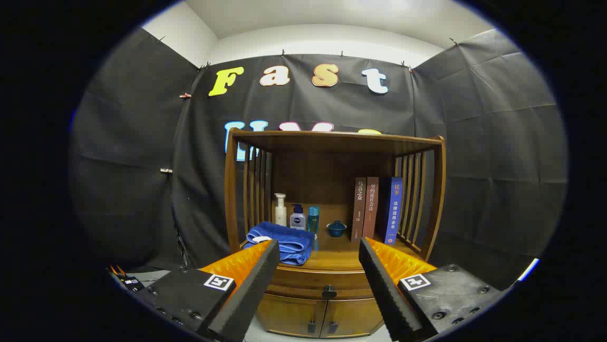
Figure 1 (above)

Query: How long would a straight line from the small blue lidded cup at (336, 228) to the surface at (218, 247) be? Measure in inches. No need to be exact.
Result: About 42in.
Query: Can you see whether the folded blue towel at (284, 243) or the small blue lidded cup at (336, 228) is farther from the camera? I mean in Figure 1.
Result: The small blue lidded cup.
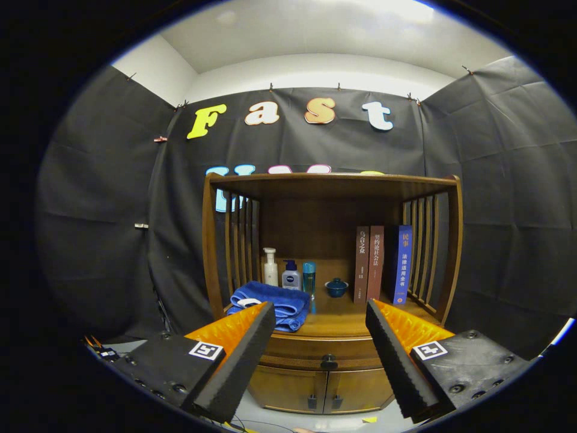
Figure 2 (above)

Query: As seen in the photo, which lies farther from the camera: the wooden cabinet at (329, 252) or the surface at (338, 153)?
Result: The surface at (338, 153).
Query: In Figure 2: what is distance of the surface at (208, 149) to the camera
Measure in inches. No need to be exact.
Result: About 48in.
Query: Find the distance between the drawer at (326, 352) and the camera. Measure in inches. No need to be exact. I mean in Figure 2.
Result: About 13in.
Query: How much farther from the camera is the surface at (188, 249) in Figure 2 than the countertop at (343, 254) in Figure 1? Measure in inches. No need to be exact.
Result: 28in.
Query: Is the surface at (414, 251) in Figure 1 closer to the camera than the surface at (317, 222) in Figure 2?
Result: Yep.
